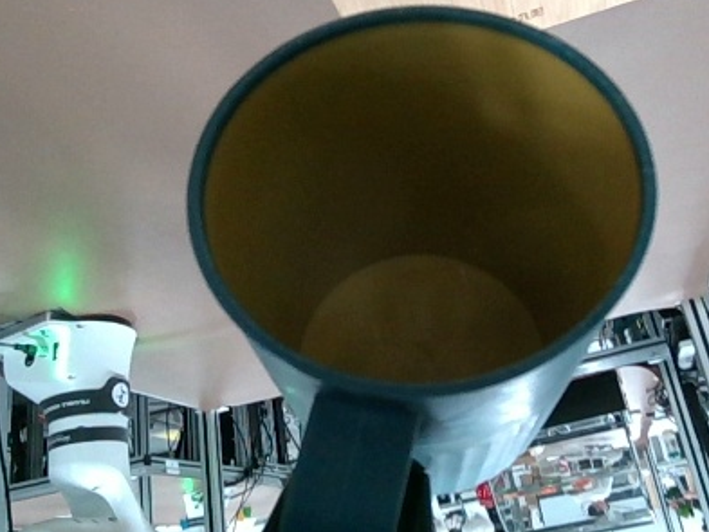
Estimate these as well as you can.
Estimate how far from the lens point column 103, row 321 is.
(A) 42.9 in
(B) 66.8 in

A

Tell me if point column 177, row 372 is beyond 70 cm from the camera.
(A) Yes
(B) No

A

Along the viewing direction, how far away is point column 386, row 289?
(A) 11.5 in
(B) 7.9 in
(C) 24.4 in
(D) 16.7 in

B

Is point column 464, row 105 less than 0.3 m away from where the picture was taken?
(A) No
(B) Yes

B

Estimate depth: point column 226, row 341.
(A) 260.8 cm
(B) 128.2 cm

B

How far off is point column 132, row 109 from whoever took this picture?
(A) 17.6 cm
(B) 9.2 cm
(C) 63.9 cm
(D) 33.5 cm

C

